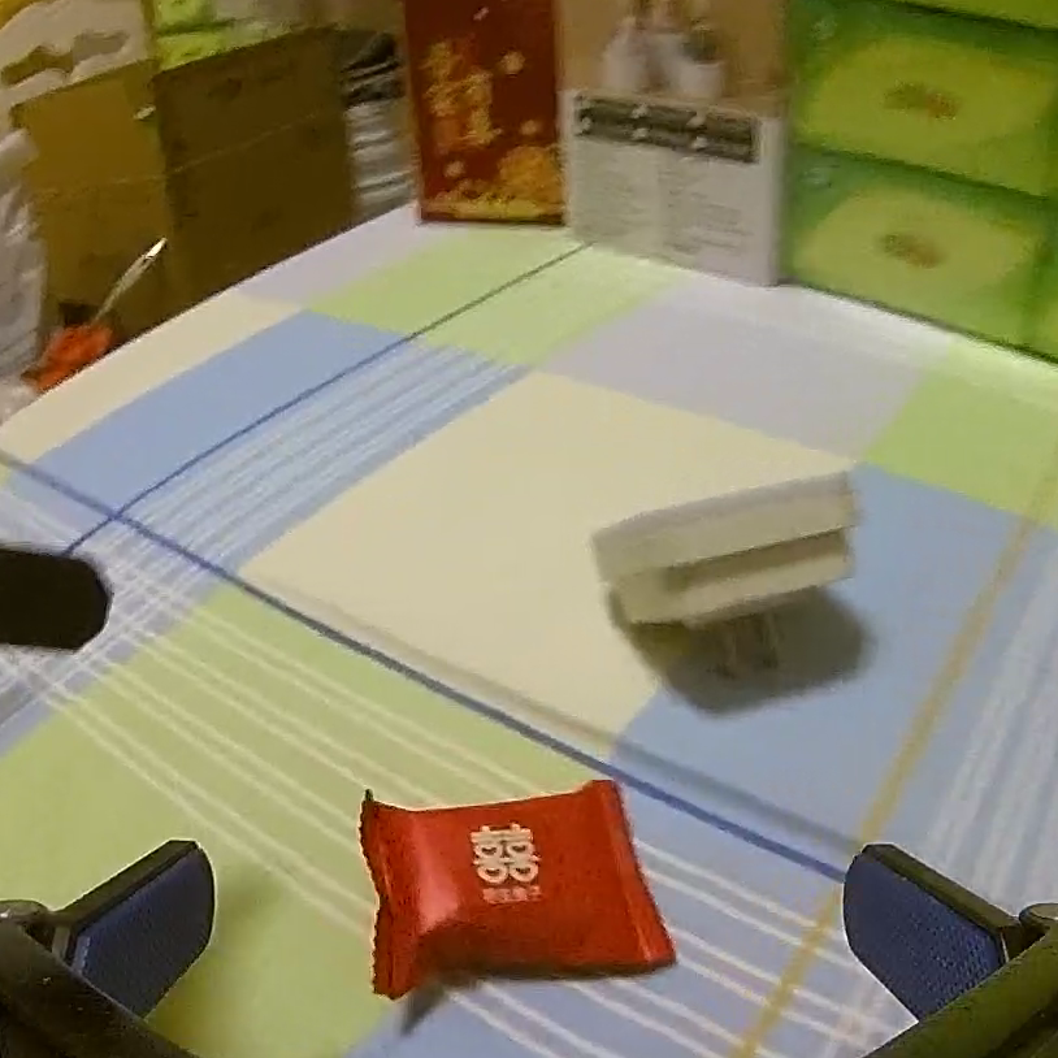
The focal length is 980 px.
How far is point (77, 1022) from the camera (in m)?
0.068
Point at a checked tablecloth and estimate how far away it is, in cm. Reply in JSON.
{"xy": [337, 421], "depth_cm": 39.5}
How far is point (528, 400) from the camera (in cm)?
40.0
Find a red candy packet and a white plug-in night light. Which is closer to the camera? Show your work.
Red candy packet: at (512, 889), depth ≈ 20.2 cm
White plug-in night light: at (727, 558), depth ≈ 24.2 cm
Comparison: 20.2 < 24.2
Answer: red candy packet
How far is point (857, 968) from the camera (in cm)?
20.1
